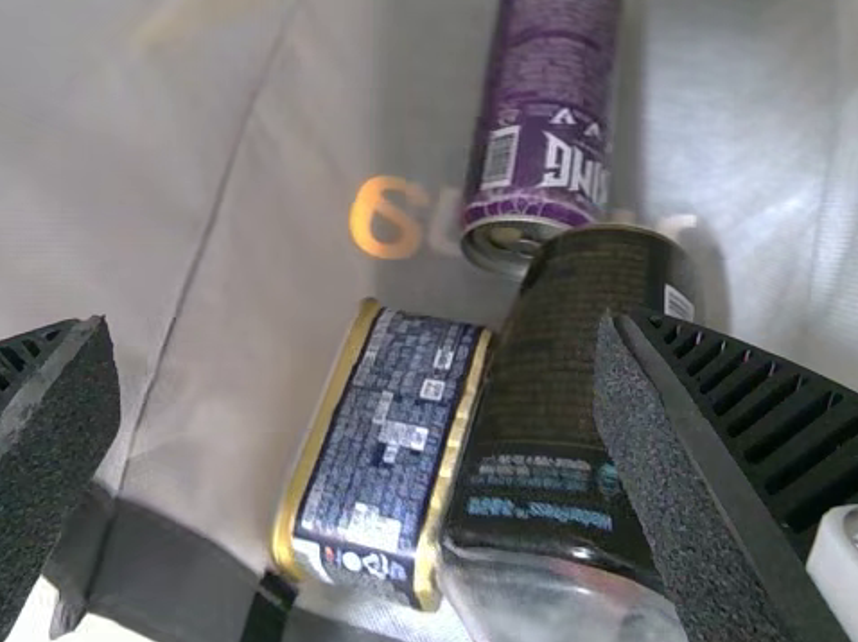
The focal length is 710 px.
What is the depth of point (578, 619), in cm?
18.6
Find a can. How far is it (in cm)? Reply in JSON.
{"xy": [553, 94], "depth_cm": 26.6}
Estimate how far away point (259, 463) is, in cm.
23.2
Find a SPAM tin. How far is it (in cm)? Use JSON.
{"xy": [392, 440], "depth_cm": 22.3}
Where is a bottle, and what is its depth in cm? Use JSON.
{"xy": [550, 416], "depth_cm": 20.8}
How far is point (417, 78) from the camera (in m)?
0.330
